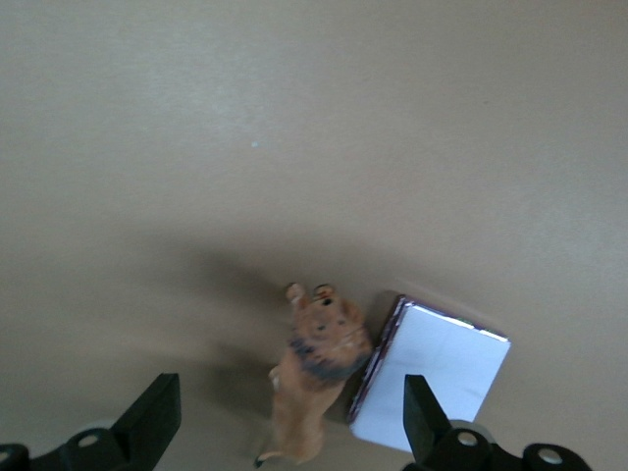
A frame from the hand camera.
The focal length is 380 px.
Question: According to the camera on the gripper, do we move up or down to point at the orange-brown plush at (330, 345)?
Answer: The gripper, to aim squarely at the orange-brown plush at (330, 345), must move in the image up.

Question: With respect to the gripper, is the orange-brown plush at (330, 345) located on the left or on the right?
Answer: Compared with the jaws, the orange-brown plush at (330, 345) is off to the right.

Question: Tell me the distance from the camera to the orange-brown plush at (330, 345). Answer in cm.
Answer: In camera coordinates, the orange-brown plush at (330, 345) has a depth of 15.9 cm.

